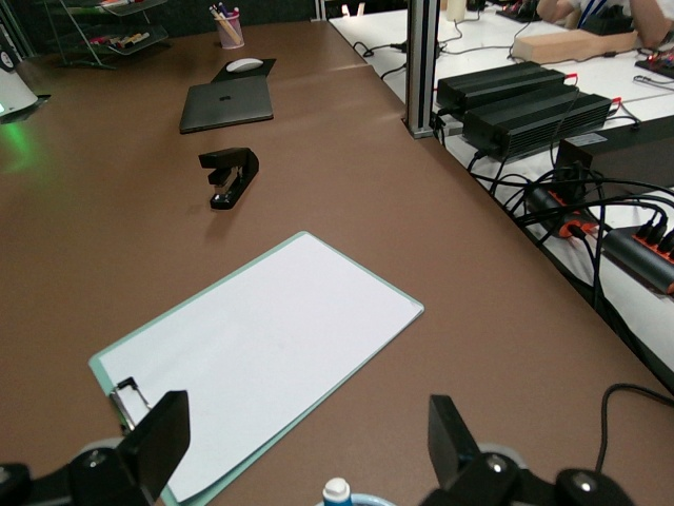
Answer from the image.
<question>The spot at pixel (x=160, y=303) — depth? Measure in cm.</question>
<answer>50.3 centimetres</answer>
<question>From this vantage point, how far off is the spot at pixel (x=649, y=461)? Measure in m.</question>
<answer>0.324 metres</answer>
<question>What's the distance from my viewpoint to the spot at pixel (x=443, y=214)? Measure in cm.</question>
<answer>59.8 centimetres</answer>
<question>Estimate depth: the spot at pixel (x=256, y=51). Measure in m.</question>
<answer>1.419 metres</answer>
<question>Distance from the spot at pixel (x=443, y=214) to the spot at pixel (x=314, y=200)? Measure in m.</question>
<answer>0.203 metres</answer>
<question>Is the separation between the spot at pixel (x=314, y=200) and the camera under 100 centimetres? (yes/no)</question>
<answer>yes</answer>
